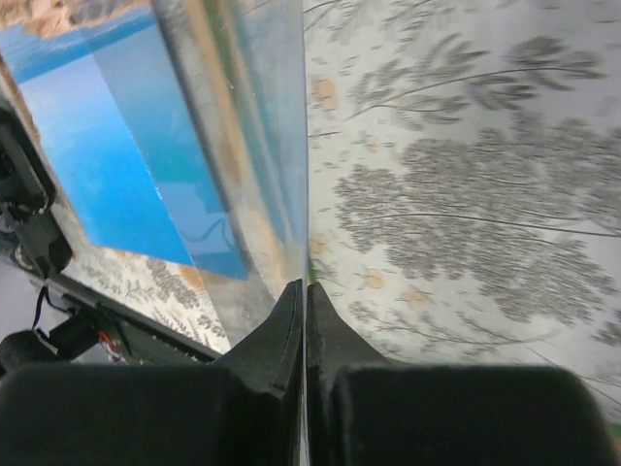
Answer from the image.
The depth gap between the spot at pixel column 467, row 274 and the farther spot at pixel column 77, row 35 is 0.106 meters.
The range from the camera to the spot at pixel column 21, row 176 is 0.516 meters.
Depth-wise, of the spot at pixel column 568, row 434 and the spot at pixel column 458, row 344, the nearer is the spot at pixel column 568, row 434.
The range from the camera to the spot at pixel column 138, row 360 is 0.659 meters.
